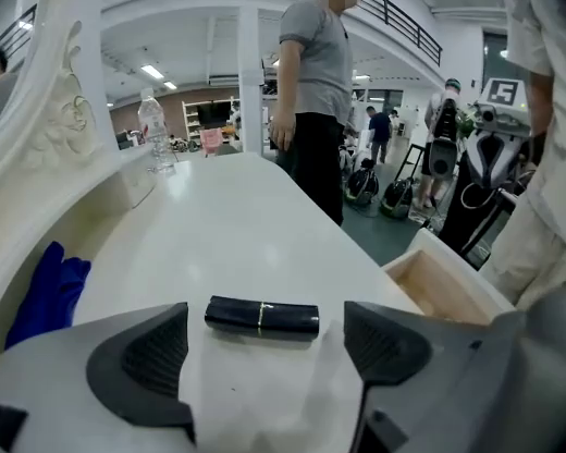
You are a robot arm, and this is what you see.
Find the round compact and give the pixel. Round compact not visible.
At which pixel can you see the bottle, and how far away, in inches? (152,130), 11.9 inches
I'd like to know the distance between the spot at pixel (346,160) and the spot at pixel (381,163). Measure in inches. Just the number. 50.3
